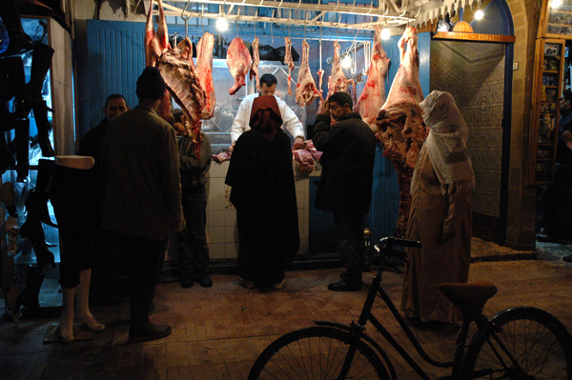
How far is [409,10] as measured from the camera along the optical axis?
630cm

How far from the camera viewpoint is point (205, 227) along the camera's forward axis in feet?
19.8

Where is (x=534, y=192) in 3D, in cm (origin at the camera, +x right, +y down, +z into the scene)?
(378, 4, 719)

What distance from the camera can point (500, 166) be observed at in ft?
24.5

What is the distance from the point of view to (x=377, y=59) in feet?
21.1

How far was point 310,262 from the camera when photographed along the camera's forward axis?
6.49 m

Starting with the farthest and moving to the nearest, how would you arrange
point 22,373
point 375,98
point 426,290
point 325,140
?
point 375,98 > point 325,140 > point 426,290 > point 22,373

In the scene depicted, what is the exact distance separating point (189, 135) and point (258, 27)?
3.56 meters

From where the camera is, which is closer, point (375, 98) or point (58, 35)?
point (58, 35)

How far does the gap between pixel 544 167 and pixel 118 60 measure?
6246mm

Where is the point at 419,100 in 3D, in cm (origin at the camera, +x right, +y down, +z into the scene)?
(171, -114, 602)

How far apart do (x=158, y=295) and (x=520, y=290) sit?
14.1 feet

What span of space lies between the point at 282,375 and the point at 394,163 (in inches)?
136

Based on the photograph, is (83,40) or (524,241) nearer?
(83,40)

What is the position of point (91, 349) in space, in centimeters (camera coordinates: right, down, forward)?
(-162, 133, 394)

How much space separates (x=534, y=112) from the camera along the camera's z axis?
6.95 m

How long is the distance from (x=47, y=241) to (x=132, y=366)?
2.46 meters

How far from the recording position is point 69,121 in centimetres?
522

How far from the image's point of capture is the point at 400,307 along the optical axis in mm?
4617

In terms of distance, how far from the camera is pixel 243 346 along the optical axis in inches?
160

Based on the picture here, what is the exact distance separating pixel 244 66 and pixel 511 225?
189 inches

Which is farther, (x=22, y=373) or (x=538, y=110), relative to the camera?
(x=538, y=110)

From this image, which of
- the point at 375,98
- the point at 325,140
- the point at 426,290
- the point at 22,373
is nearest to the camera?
the point at 22,373
